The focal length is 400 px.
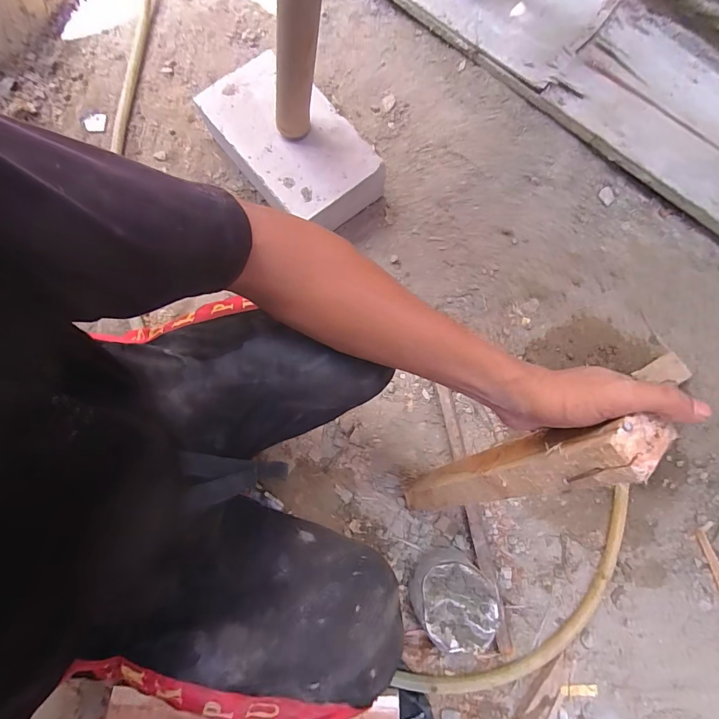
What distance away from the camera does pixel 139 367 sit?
0.419 m

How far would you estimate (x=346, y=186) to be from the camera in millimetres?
700

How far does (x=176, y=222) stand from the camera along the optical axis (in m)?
0.240

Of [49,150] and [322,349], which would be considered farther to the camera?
[322,349]

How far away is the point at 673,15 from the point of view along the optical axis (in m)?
0.775

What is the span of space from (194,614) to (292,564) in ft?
0.280

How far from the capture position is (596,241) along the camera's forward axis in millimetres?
793

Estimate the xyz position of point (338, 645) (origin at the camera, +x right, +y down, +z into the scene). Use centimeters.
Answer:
(-1.5, 21.4, 30.7)

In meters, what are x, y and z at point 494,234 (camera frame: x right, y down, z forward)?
(0.273, -0.255, 0.790)

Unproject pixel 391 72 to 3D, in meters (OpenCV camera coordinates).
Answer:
(0.069, -0.622, 0.832)

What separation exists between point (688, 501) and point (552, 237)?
539mm

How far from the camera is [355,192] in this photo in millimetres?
725

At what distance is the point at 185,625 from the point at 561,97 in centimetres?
102.6

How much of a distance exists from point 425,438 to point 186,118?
2.720ft

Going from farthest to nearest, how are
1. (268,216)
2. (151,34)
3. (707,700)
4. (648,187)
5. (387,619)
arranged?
(151,34)
(648,187)
(707,700)
(387,619)
(268,216)

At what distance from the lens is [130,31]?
86.9 cm

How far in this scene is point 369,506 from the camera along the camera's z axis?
67.7cm

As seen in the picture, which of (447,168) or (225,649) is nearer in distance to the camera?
(225,649)

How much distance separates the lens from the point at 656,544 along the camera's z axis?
681 millimetres

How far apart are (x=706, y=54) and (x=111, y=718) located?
61.37 inches

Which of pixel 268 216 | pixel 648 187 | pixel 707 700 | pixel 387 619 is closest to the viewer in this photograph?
pixel 268 216

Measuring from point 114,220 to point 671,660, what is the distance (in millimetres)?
941

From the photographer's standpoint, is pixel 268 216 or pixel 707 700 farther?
pixel 707 700
